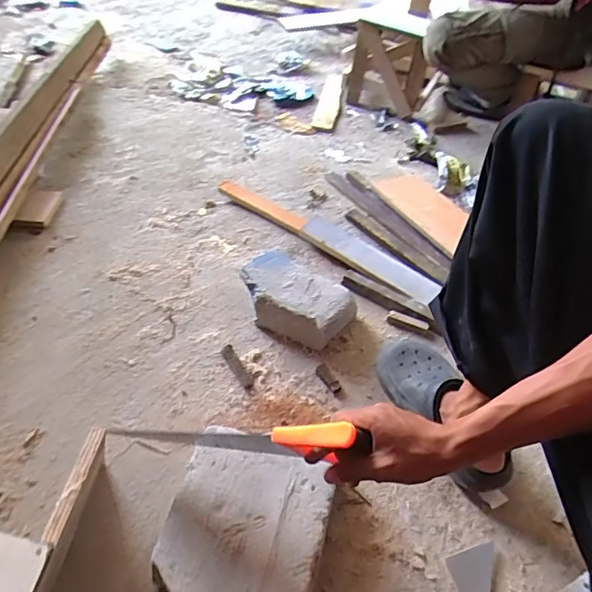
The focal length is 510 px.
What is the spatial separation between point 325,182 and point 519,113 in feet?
2.66

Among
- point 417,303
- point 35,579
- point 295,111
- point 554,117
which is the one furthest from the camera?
point 295,111

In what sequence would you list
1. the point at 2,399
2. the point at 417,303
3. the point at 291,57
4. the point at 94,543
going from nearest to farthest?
the point at 94,543 → the point at 2,399 → the point at 417,303 → the point at 291,57

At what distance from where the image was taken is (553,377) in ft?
1.48

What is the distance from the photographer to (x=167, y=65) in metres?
1.81

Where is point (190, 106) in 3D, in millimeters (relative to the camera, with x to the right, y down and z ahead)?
(-330, -590, 1581)

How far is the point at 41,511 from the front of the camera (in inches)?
27.63

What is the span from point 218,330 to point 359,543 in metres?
0.43

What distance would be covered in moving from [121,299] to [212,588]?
56.4cm

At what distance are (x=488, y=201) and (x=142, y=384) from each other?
608mm

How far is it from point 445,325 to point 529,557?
1.104 feet

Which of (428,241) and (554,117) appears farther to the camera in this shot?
(428,241)

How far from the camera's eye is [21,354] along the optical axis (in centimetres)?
87.7

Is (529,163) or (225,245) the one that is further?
(225,245)

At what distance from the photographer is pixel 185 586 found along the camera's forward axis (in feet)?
1.94

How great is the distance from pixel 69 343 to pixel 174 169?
59.5 centimetres

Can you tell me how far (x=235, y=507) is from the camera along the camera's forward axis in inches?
25.83

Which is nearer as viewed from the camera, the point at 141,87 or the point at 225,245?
the point at 225,245

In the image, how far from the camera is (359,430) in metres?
0.49

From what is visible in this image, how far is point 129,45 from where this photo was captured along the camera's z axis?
6.298 ft

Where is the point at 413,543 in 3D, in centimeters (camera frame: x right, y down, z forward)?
(16.4, 34.6, 70.8)

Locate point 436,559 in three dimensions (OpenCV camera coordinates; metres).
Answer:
(0.192, 0.361, 0.694)

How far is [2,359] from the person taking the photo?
0.86m
